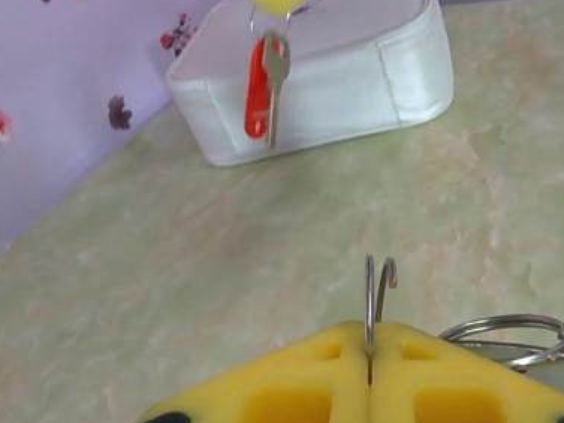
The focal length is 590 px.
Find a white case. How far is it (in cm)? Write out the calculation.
Position in the image: (371, 69)
Edges: (172, 95), (444, 27)
Size in pixels = √((444 - 172)² + (95 - 27)²) = 280 px
Real size ≈ 24.8 cm
Depth = focal length · real size / size in pixels = 590 · 24.8 / 280 = 52.3 cm
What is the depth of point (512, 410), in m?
0.065
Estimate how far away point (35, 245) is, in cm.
53.7
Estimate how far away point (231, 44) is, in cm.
56.6
